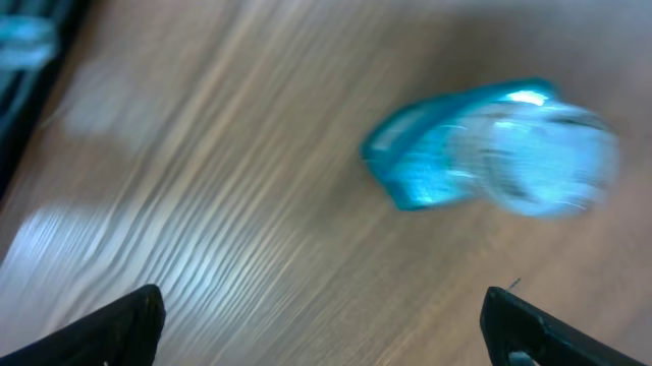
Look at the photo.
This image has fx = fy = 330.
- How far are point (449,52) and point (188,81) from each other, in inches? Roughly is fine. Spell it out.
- eight inches
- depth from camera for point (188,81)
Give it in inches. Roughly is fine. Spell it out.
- ten inches
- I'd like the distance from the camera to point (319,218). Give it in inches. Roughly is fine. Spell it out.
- eleven inches
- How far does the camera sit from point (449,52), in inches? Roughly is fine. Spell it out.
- ten inches
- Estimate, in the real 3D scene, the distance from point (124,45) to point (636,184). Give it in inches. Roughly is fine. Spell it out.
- sixteen inches
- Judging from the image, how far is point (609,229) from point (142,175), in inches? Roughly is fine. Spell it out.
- fifteen inches
